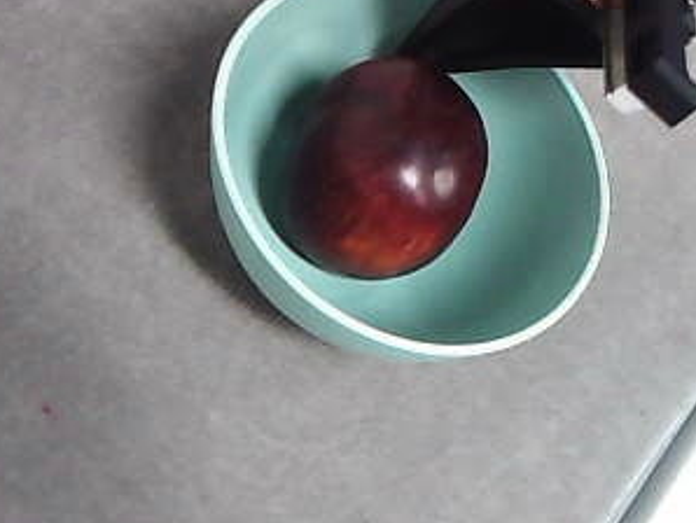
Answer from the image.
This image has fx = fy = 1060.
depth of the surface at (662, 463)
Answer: Estimated at 14.1 inches.
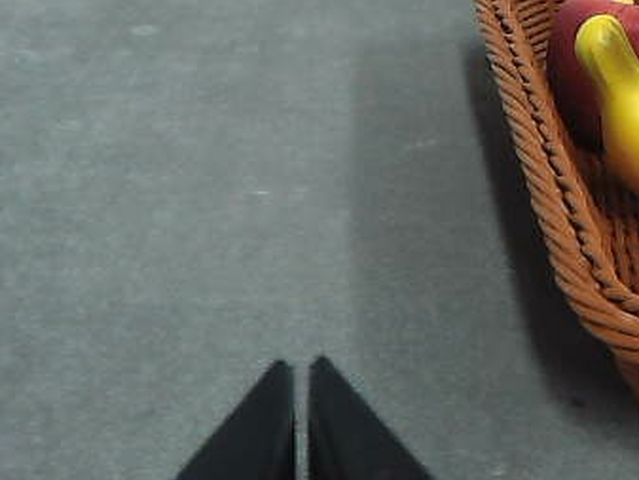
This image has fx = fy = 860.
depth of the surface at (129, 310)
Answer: Estimated at 12.3 inches.
